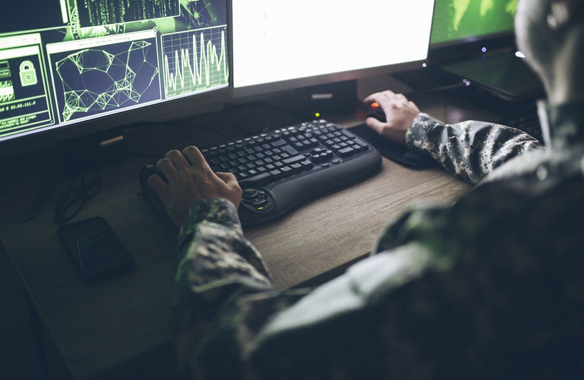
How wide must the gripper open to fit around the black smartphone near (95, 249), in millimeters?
About 82 mm.
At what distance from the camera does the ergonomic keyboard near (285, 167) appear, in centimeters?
About 129.9 cm.
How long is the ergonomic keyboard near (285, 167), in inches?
About 17.4 in.
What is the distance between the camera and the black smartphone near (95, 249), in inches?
About 43.4 in.
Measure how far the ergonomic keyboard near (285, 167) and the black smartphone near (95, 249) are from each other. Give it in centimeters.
About 37.8 cm.
